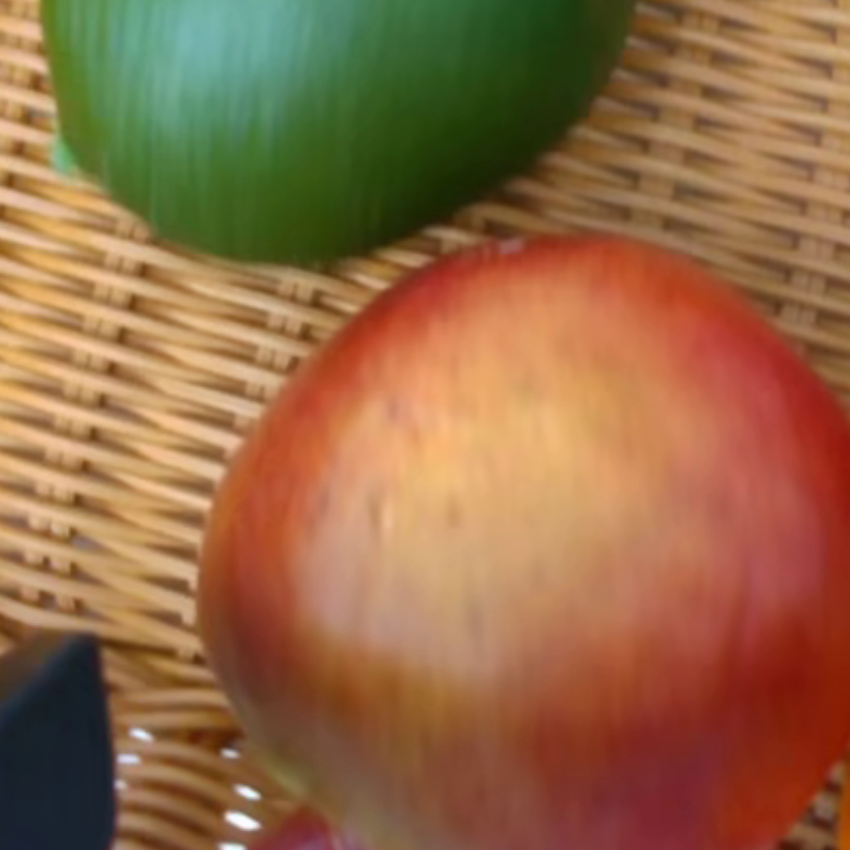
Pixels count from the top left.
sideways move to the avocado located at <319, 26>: left 3.2 cm
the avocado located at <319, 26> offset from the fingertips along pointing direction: 5.6 cm
